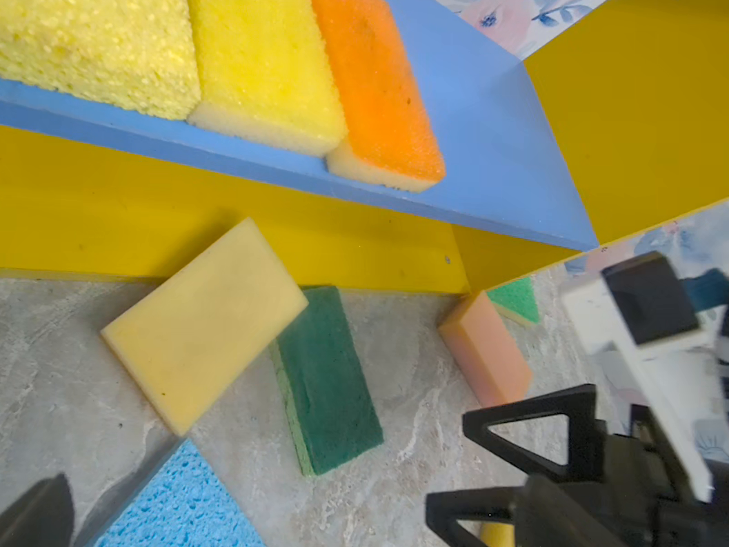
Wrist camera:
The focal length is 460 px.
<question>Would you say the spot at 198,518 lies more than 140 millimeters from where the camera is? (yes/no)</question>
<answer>yes</answer>
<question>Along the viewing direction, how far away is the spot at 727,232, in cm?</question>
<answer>74.9 centimeters.</answer>
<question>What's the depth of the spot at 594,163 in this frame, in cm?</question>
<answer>I'd say 46.6 centimeters.</answer>
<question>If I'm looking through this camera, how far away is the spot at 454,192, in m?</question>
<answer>About 0.298 meters from the camera.</answer>
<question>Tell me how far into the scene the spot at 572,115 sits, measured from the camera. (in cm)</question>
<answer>47.9 centimeters, roughly.</answer>
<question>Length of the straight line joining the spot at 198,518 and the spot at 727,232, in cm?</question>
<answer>Around 80.2 centimeters.</answer>
